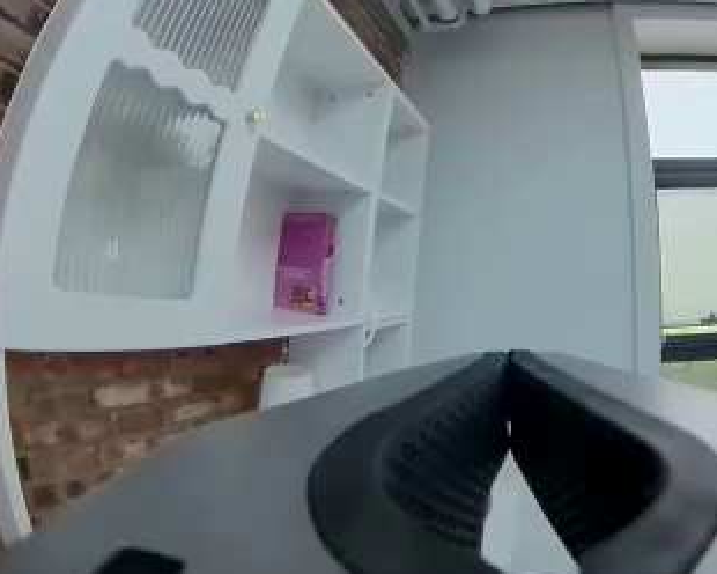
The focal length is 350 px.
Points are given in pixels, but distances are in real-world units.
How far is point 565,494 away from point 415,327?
52.79 inches

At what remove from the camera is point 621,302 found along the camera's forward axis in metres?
1.010

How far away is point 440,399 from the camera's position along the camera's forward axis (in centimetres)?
8.8

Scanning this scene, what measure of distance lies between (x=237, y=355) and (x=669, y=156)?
182.7cm

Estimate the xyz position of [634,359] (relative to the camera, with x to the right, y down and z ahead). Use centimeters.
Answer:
(92.5, 32.2, 99.3)

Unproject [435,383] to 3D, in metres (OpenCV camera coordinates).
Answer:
(0.020, 0.027, 0.098)

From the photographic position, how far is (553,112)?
1.109 metres

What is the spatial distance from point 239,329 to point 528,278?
0.988 metres

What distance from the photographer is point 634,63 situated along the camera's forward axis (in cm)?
90.5

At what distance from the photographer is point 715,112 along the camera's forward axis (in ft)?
3.001

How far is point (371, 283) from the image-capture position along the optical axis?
116.6 centimetres

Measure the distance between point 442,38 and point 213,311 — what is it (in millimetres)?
1574

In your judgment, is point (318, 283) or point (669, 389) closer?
point (669, 389)

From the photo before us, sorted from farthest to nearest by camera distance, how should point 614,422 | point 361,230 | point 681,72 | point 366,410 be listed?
1. point 681,72
2. point 361,230
3. point 366,410
4. point 614,422

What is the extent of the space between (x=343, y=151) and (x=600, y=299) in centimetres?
99.4

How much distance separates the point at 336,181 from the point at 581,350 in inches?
39.36

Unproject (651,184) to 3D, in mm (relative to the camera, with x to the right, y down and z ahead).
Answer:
(1043, -338, 923)

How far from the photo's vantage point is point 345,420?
0.088 metres

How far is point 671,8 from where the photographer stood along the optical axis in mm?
761

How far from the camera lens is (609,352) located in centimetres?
103.9

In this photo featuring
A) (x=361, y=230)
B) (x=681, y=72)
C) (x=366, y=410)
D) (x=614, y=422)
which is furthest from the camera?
(x=681, y=72)

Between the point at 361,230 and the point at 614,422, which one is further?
the point at 361,230

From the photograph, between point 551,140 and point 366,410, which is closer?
point 366,410
